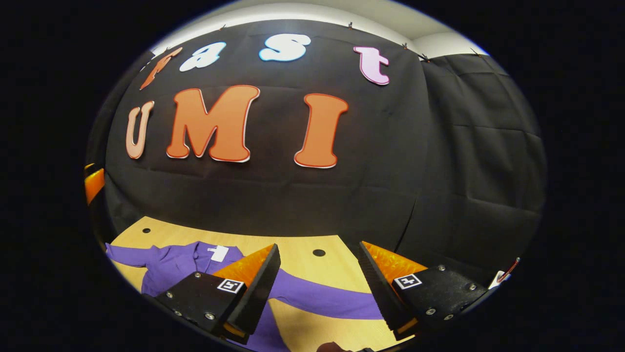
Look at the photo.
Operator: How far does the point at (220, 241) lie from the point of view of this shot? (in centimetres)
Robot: 52.2
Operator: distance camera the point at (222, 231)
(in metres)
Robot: 0.578
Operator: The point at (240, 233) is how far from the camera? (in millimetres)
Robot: 600
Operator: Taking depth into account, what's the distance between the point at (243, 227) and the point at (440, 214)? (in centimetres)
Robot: 93.9
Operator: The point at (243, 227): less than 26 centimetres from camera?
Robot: No
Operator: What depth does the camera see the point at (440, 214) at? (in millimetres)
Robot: 579
